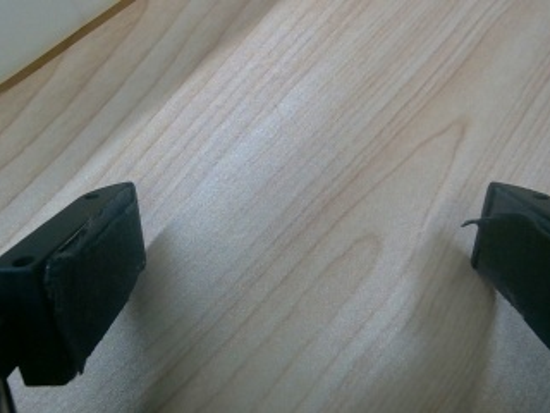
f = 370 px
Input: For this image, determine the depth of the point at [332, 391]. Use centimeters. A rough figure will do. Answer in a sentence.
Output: It's roughly 9 cm from the lens.
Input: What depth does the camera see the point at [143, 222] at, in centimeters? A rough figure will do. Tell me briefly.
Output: Somewhere near 10 cm.
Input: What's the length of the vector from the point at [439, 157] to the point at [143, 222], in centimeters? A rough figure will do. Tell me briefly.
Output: Somewhere around 9 cm.
